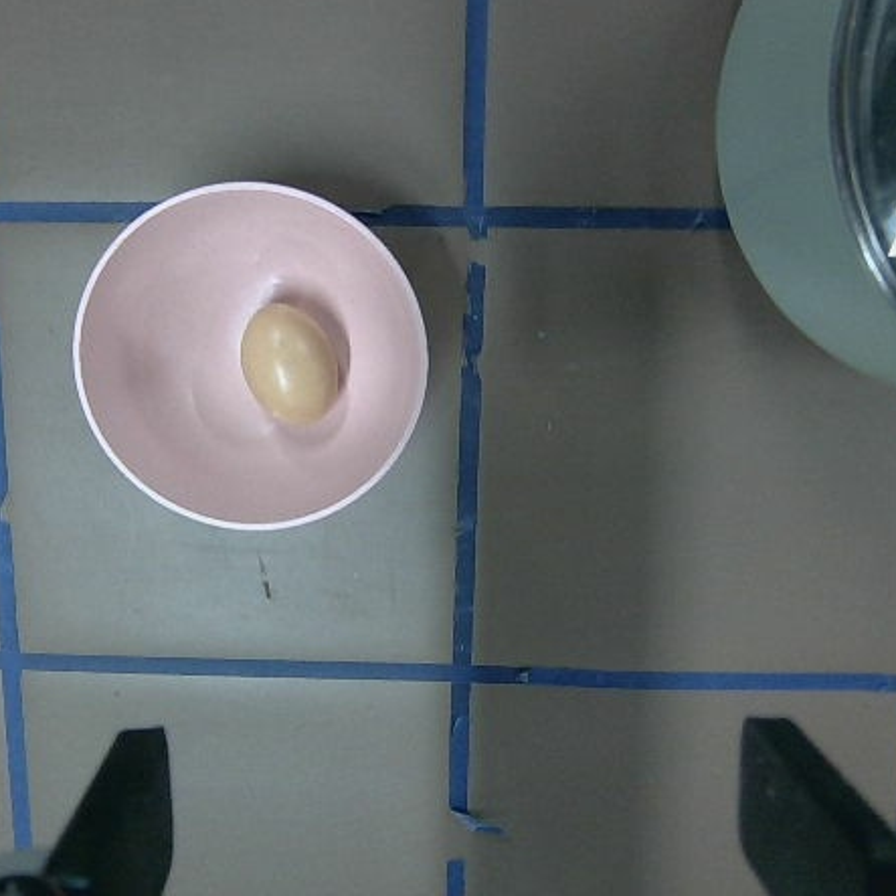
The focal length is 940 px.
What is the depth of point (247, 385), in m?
0.44
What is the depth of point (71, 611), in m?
0.49
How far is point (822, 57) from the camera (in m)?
0.31
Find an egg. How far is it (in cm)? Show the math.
Location: (286, 350)
Endpoints: (289, 306), (289, 421)
Size in the image = 421 - 306 = 115 px
Real size ≈ 5.3 cm
Distance from the camera = focal length * real size / size in the image = 940 * 5.3 / 115 = 43.3 cm
